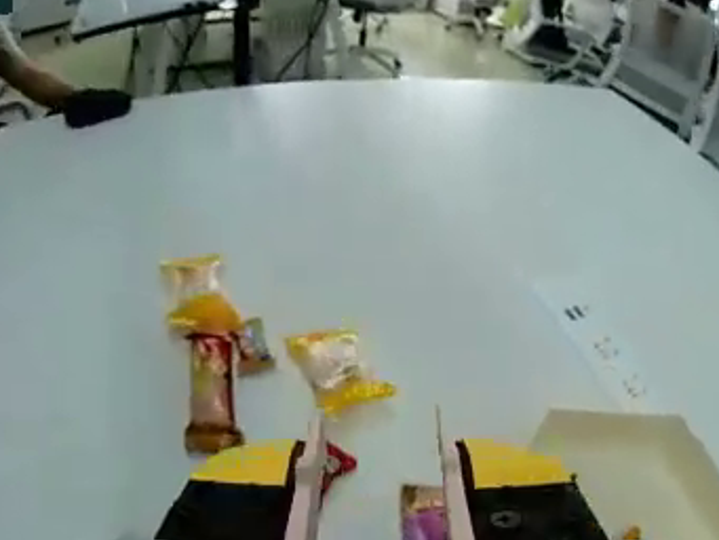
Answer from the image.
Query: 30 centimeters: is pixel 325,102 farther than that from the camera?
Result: yes
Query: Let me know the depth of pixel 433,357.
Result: 30.9 centimeters
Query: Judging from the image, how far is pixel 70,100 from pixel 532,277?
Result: 60.3 centimeters
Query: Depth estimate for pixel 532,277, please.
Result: 37.8 centimeters
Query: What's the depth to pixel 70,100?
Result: 47.9 centimeters
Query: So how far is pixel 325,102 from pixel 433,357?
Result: 41.4 centimeters
